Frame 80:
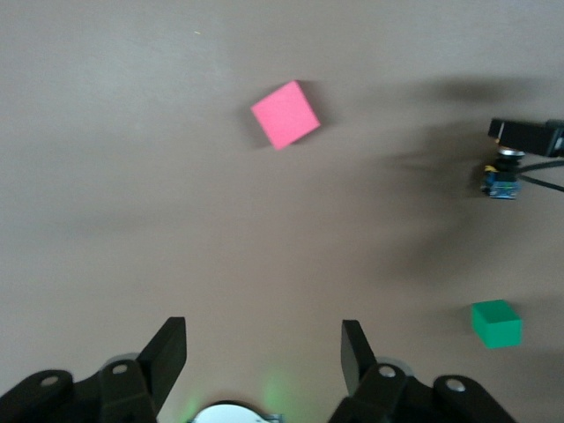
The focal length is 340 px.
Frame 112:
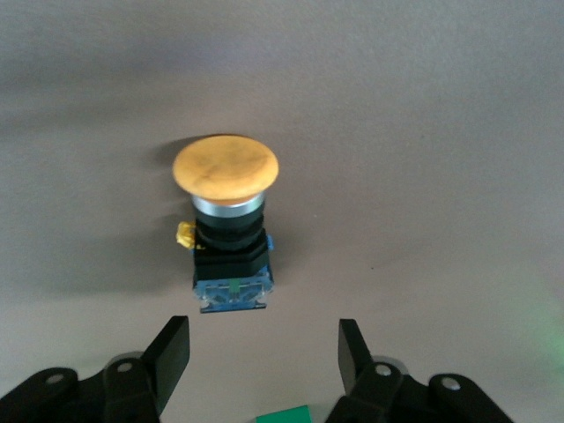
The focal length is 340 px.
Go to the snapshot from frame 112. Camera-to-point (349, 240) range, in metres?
Roughly 0.19 metres.
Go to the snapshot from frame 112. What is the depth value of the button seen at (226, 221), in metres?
Estimated at 0.13 metres.
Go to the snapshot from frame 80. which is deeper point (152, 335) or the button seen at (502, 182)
The more distant is point (152, 335).
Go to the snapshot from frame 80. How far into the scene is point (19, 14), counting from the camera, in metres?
I'd say 0.42 metres.
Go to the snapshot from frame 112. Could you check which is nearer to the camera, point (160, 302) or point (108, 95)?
Looks like point (108, 95).
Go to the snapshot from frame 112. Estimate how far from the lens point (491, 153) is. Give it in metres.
0.17 metres.
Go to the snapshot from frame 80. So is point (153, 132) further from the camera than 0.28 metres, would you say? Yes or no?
Yes.
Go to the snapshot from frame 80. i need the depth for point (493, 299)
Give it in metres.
0.55 metres.
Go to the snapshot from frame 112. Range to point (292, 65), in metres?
Close to 0.13 metres.
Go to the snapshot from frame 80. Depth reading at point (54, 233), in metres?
0.53 metres, roughly.
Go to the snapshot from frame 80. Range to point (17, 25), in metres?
Depth: 0.43 metres.
